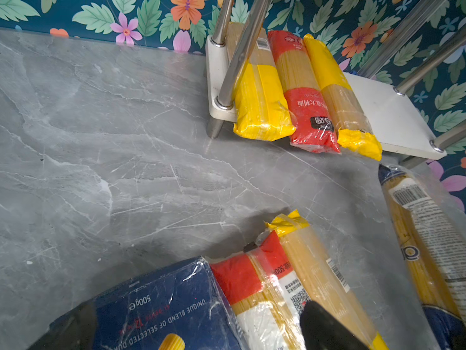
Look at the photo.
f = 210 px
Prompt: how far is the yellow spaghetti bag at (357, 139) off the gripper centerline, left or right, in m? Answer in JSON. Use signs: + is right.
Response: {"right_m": 0.238}

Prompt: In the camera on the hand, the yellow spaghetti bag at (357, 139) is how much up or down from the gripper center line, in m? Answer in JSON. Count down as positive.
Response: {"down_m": -0.007}

